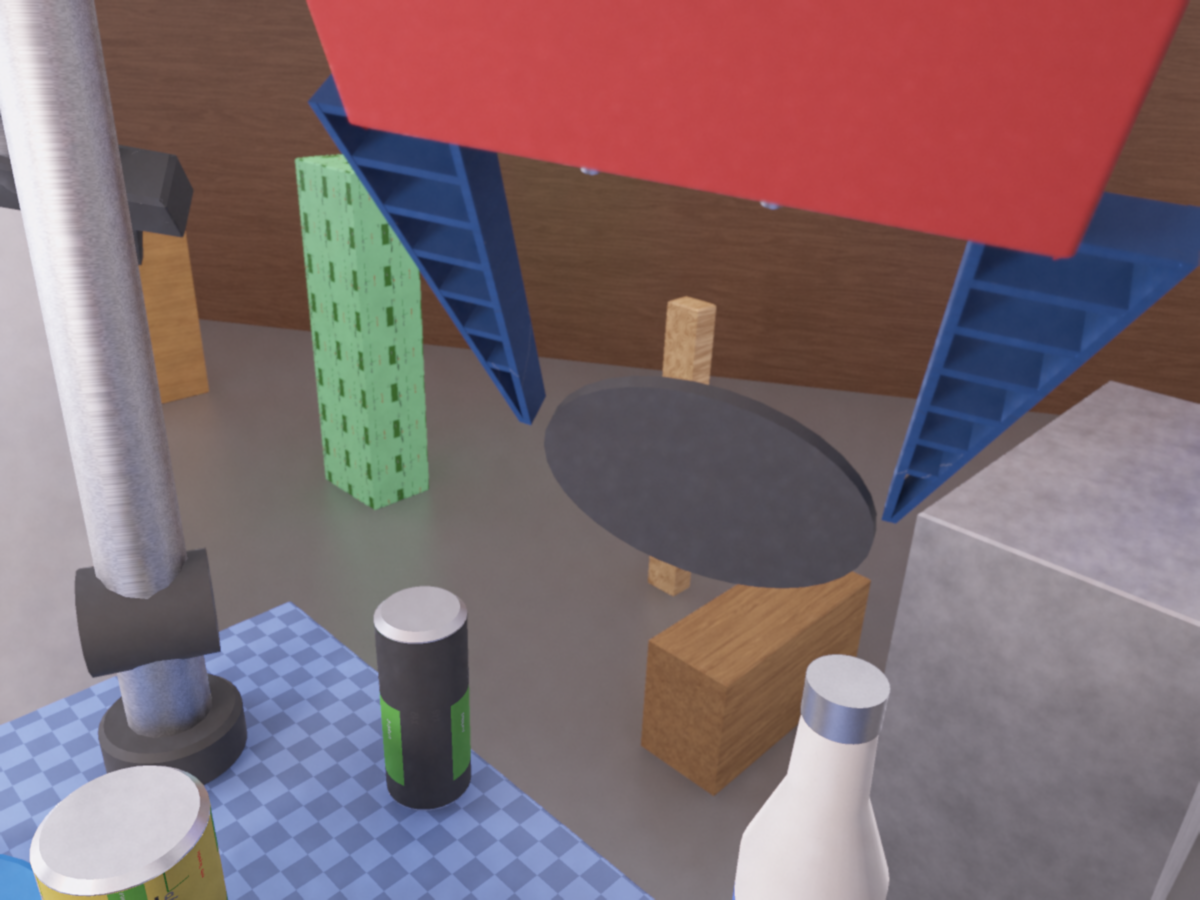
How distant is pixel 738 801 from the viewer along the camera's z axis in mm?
1744

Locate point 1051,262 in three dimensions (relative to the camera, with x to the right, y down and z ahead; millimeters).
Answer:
(84, -35, 176)

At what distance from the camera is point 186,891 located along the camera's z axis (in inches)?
16.71

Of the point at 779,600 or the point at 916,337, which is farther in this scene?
the point at 916,337

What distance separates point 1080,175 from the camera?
135 millimetres

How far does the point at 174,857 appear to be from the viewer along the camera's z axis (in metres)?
0.415

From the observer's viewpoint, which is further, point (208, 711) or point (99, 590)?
point (208, 711)

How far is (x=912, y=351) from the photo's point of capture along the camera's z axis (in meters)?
3.532

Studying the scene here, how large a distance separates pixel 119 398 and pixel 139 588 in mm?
112

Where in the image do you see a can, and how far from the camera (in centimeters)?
(424, 696), 53.9 centimeters

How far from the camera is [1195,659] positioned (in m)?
1.070

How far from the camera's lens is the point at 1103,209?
0.164 m

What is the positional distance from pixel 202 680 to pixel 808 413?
3.029 metres

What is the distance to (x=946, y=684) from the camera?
1311 mm

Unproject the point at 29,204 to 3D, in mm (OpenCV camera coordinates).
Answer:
(-283, -122, 468)

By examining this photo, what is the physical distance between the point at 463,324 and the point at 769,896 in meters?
0.261

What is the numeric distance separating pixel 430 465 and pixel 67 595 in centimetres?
201.5

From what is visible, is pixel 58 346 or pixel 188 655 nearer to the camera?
pixel 58 346
